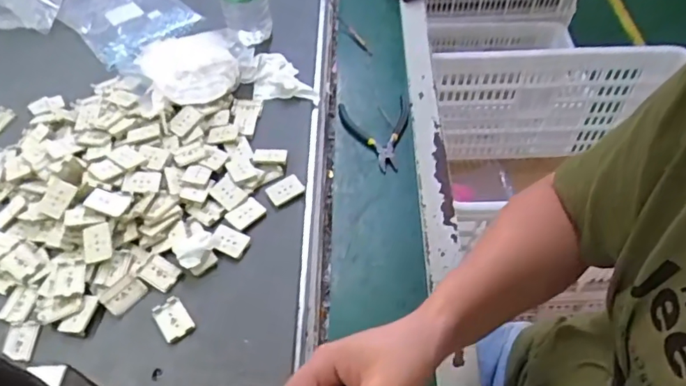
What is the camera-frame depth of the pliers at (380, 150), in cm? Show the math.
Edge pixels: (339, 103), (395, 171)
True size across the line of sight ≈ 11.4 cm
Size in pixels = √((395 - 339)² + (171 - 103)²) = 88 px
Focal length ≈ 520 px
Distance = focal length × true size / size in pixels = 520 × 11.4 / 88 = 67.4 cm
